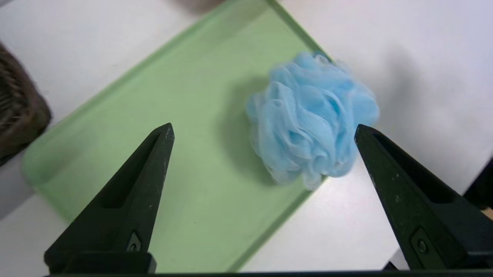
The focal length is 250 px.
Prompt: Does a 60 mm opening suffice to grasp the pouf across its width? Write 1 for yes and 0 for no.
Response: 0

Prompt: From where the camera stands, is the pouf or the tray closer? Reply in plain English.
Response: Comparing how far the pouf and the tray are from the camera, the nearer is the pouf.

